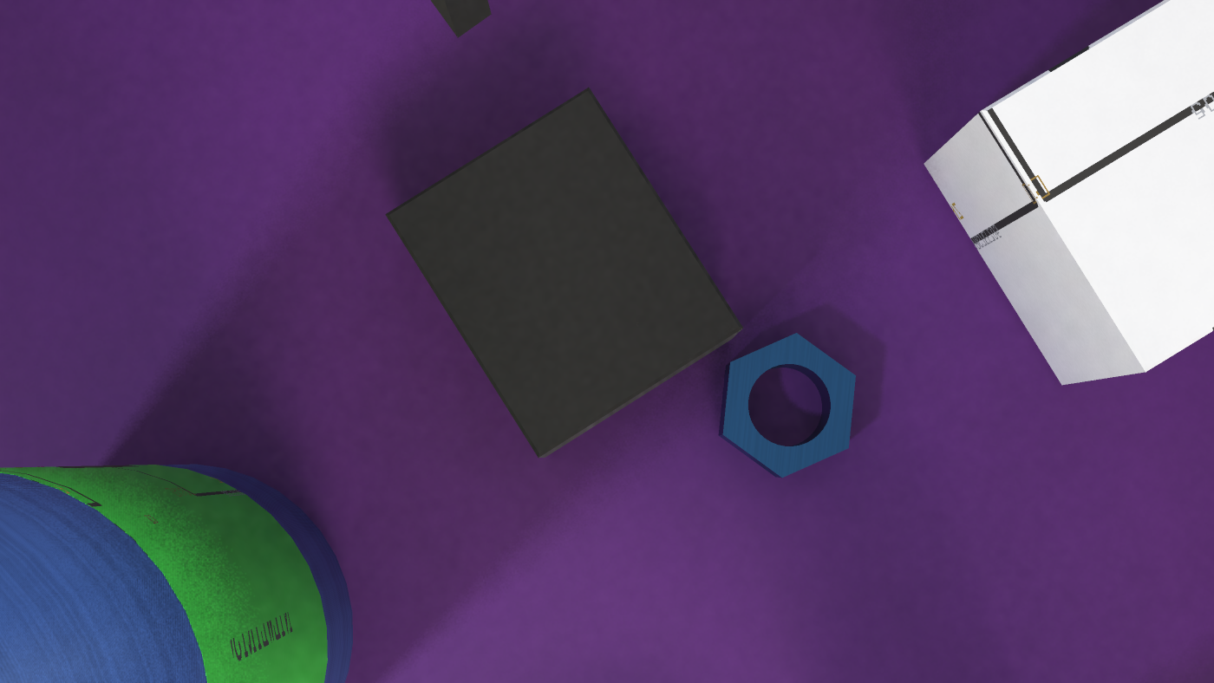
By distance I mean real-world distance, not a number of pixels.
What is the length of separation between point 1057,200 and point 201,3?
23.0cm

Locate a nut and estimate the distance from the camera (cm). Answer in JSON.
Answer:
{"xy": [829, 388], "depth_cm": 42.1}

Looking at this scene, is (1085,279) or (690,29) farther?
(690,29)

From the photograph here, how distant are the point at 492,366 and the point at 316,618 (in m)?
0.072

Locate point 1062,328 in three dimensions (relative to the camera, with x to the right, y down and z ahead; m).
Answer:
(0.112, -0.003, 0.408)

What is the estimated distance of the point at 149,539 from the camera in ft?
0.949

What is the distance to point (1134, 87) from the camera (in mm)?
372

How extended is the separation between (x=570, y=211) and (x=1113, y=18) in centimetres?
16.1

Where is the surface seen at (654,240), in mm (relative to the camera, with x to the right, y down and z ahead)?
(11, -24, 399)

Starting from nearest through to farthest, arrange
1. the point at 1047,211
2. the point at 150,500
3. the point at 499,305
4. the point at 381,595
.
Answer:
the point at 150,500 < the point at 1047,211 < the point at 499,305 < the point at 381,595

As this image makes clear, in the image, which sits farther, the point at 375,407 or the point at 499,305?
the point at 375,407

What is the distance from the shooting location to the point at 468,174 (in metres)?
0.400

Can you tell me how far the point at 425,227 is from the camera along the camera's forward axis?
0.399m

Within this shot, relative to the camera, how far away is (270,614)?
338 mm

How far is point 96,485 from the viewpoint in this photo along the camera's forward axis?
0.996 feet

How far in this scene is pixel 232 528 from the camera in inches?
13.79

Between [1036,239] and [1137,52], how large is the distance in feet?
0.156

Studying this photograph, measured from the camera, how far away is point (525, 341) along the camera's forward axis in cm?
39.7
